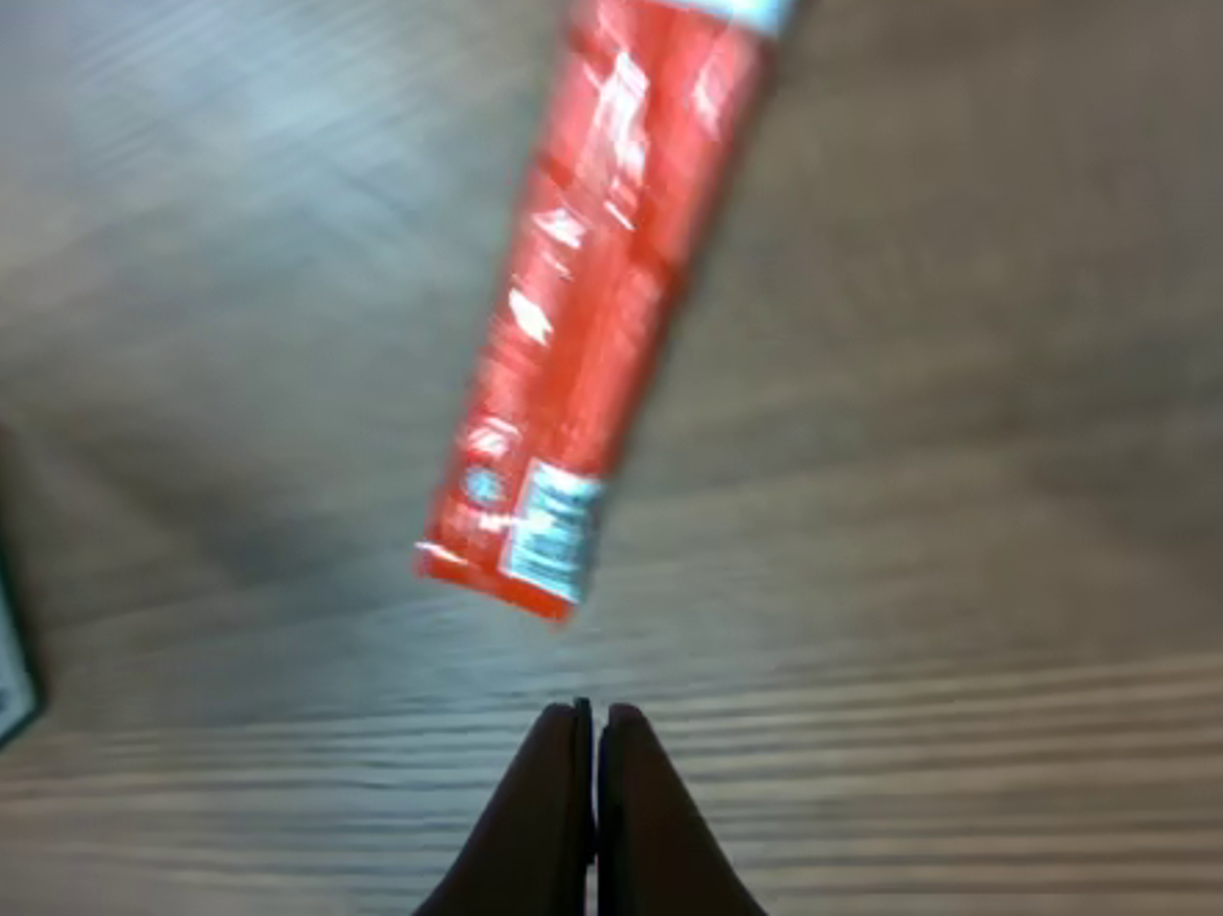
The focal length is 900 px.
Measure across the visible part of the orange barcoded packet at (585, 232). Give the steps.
Actual size ≈ 3.1 cm
Opposite edges: (520, 209), (684, 269)
Size in the image = √((684 − 520)² + (269 − 209)²) = 175 px
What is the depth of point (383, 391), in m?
0.188
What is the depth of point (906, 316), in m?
0.152
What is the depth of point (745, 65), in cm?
14.3
